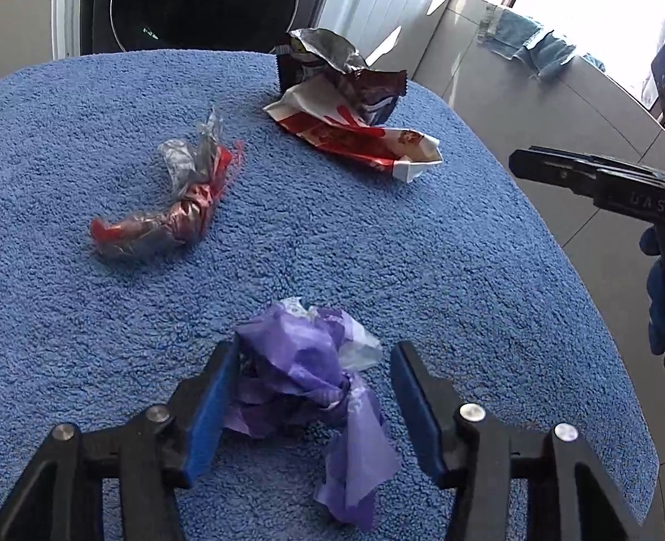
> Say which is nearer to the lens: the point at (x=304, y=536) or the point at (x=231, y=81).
The point at (x=304, y=536).
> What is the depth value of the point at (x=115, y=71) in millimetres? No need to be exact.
239 mm.
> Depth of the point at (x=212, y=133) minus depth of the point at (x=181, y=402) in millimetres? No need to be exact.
89 mm.
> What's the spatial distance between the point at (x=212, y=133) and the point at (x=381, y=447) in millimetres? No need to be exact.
170 mm.
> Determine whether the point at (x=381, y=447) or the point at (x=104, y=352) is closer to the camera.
The point at (x=381, y=447).
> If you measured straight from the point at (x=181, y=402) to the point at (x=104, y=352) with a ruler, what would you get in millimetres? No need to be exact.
72 mm.
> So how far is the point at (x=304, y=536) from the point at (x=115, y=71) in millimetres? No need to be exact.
388 mm.
